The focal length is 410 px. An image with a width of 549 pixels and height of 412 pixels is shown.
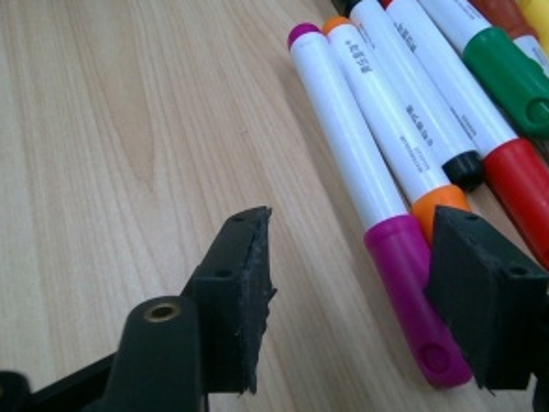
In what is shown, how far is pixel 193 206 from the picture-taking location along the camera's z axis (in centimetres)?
14.2

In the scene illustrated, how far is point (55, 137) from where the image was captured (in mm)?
161

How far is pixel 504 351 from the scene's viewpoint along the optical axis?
0.213ft

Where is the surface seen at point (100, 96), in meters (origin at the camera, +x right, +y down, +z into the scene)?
(-0.068, -0.043, 0.169)

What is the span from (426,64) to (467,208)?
6.2cm

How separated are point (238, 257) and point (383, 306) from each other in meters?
0.063

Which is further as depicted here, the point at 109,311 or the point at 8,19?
the point at 8,19

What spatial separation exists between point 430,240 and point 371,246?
0.057ft

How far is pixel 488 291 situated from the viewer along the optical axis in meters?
0.066

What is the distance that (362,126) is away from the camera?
13.7cm

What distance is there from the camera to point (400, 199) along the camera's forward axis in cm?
12.3

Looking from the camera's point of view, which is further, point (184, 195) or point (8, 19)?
point (8, 19)

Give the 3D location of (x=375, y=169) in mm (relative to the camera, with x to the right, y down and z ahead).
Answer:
(32, -12, 127)

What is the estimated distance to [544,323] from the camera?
0.202 ft

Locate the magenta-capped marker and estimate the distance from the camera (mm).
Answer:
(379,218), 120 mm

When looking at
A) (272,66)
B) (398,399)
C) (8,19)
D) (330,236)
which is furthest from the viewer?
(8,19)

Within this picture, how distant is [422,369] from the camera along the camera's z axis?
0.340 ft

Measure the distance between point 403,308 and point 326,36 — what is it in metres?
0.109
